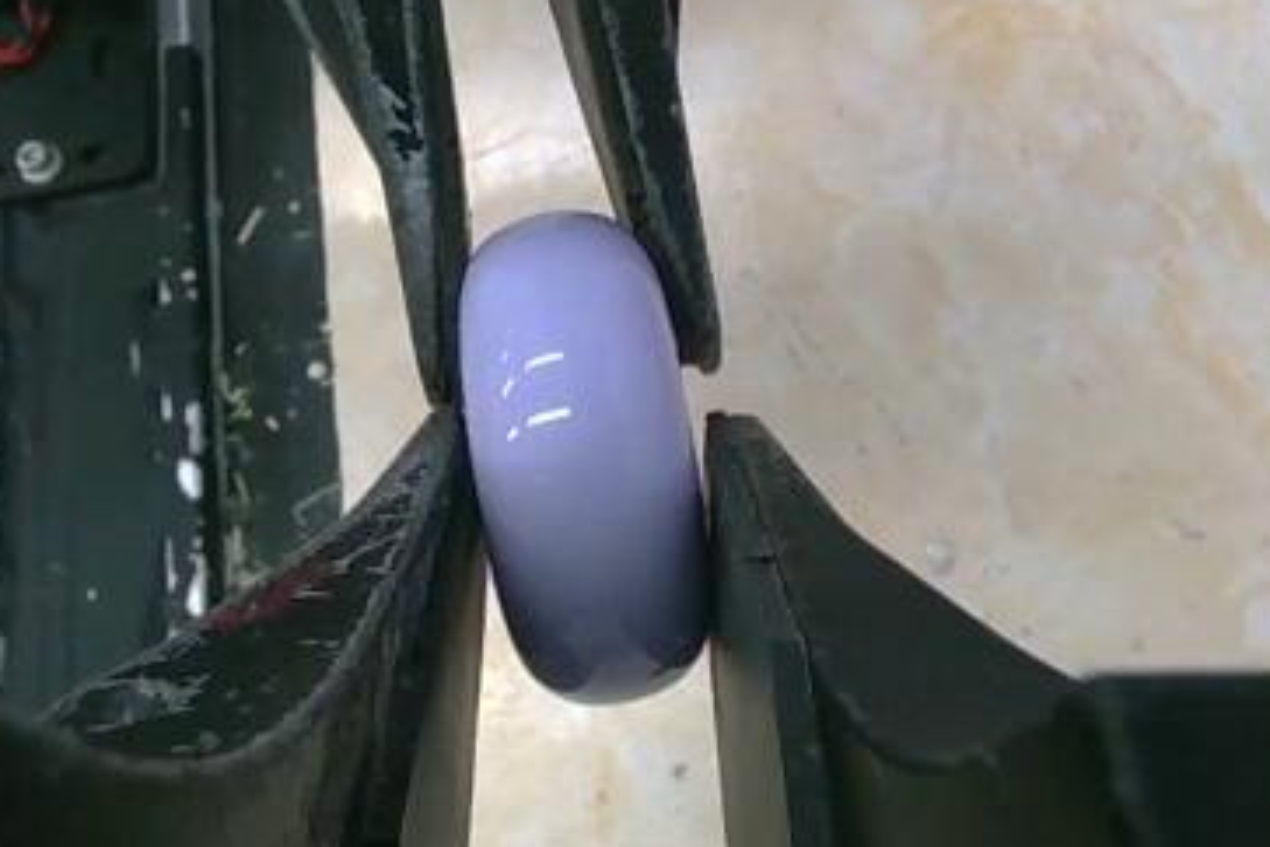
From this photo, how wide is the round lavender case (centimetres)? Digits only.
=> 2.0
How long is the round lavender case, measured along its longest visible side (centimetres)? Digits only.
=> 4.6
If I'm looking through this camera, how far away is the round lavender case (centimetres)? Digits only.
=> 12.2
